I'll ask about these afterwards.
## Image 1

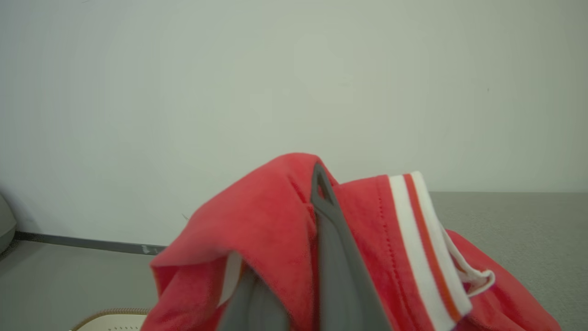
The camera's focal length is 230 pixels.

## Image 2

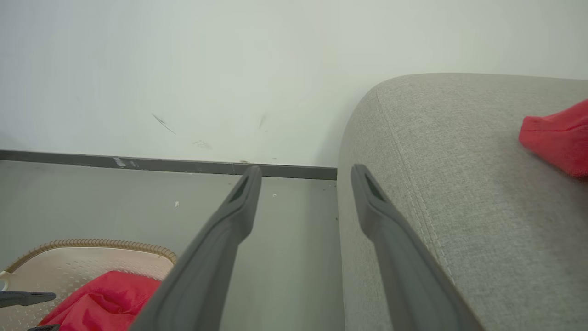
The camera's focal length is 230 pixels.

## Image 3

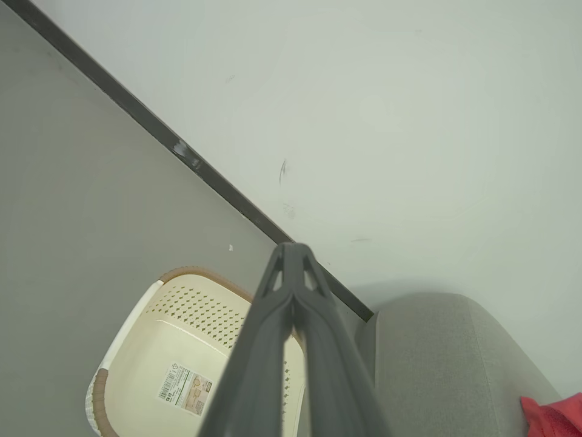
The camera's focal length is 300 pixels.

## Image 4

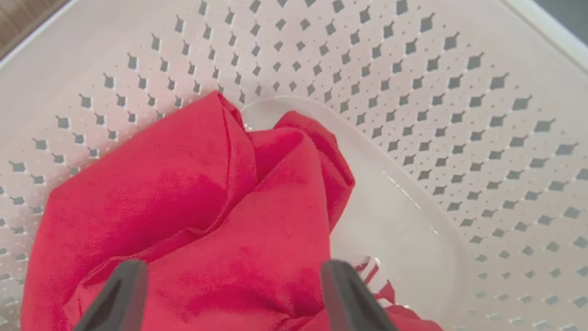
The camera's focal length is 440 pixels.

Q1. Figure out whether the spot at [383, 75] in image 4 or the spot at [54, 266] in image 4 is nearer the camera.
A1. Going with the spot at [54, 266] in image 4.

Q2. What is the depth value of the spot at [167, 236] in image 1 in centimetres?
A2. Maybe 81.3 centimetres.

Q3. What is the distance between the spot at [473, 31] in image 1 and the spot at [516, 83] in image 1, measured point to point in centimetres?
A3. It comes to 15.3 centimetres.

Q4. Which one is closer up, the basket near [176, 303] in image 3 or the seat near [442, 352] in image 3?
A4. The basket is closest.

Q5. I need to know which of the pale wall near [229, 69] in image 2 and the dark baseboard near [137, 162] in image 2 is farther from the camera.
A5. It would be the dark baseboard.

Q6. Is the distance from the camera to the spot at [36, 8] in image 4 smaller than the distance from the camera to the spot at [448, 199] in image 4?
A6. yep

